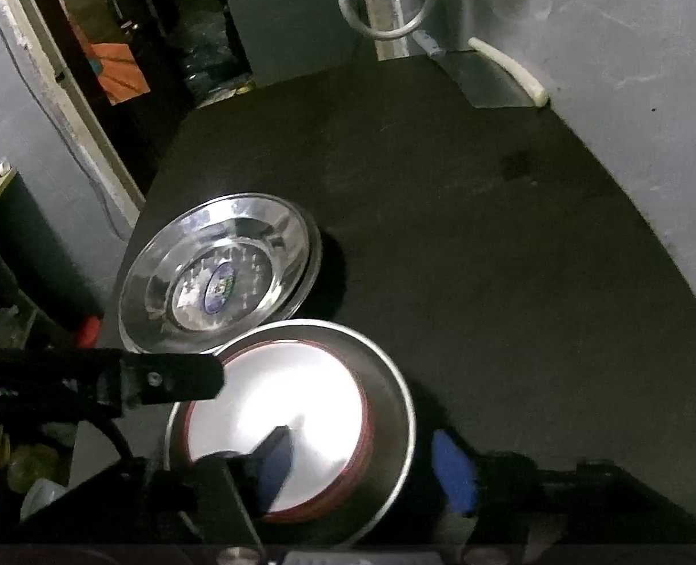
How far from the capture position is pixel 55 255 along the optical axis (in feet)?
3.518

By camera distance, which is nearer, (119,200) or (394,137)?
(394,137)

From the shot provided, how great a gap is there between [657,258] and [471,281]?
16.4 centimetres

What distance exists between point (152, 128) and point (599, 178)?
1.787m

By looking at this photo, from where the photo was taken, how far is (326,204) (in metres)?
0.389

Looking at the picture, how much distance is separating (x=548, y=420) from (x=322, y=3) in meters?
1.161

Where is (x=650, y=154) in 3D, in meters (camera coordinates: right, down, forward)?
(0.239, -0.112, 0.267)

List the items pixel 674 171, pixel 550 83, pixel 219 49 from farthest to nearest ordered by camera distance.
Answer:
1. pixel 219 49
2. pixel 550 83
3. pixel 674 171

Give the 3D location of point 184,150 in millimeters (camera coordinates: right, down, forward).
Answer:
(-224, -186, 538)

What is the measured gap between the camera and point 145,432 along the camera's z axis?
274 mm

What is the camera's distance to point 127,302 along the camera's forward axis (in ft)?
1.018

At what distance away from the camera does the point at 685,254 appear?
0.809 ft

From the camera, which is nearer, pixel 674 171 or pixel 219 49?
pixel 674 171

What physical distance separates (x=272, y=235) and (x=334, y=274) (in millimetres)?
61

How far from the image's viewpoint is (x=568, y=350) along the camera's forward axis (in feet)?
0.821

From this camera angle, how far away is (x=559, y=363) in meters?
0.246

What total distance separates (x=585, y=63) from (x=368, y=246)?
11.05 inches

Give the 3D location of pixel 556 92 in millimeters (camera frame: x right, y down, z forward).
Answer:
(228, -221, 402)

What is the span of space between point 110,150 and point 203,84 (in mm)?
842

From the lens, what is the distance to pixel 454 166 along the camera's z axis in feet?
1.288

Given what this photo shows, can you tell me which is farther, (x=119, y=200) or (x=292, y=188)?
(x=119, y=200)

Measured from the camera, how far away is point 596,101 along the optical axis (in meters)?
0.326

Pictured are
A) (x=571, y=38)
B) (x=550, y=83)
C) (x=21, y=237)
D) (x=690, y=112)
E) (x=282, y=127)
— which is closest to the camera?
(x=690, y=112)
